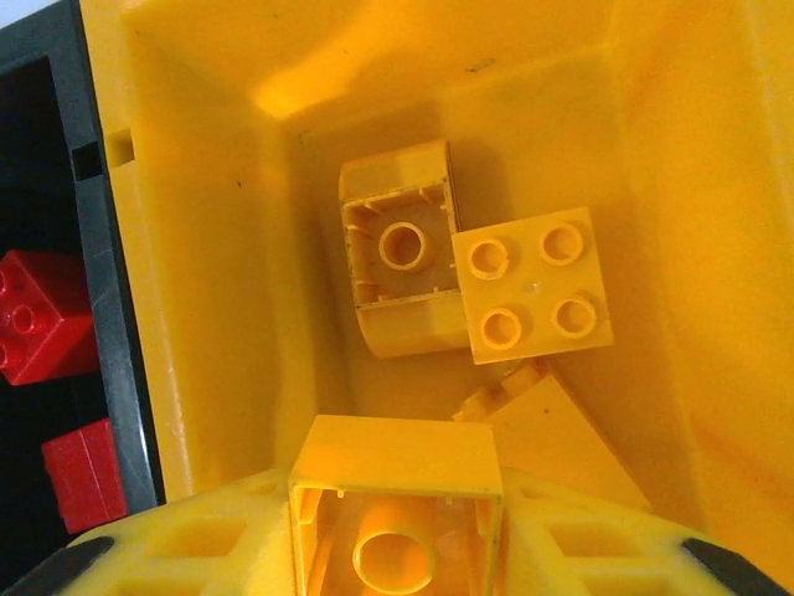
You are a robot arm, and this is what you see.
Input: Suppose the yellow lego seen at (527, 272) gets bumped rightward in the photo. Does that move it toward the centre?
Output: no
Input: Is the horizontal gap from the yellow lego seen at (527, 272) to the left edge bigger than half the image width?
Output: yes
